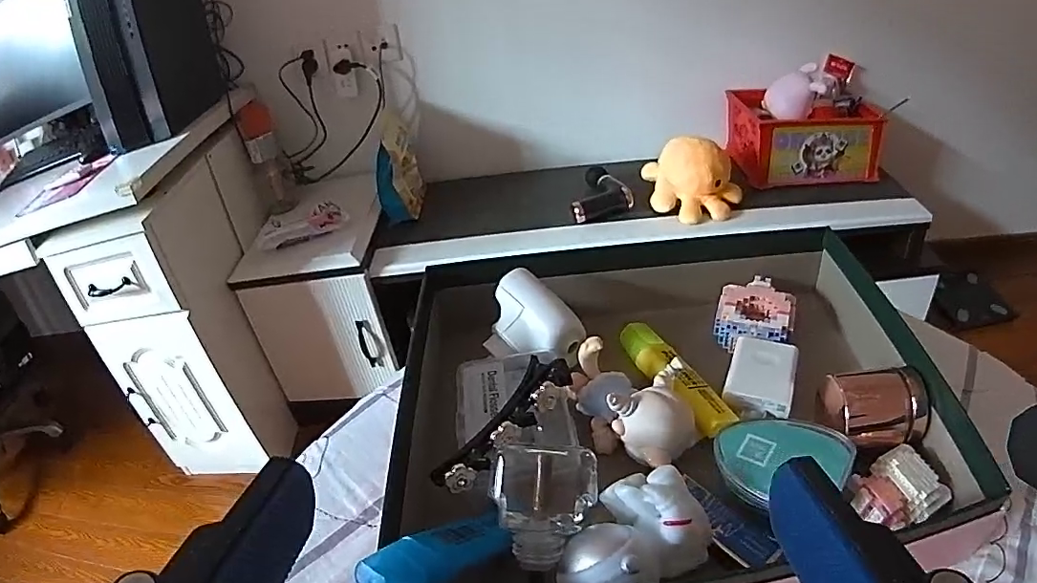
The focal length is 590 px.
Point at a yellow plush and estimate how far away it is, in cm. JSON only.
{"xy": [690, 174], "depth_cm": 109.4}
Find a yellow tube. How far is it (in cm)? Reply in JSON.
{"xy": [647, 351], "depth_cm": 34.5}
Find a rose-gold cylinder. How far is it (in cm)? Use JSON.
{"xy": [875, 407], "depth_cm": 26.1}
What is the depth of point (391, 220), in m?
1.23
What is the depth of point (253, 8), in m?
1.11
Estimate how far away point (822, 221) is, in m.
1.08
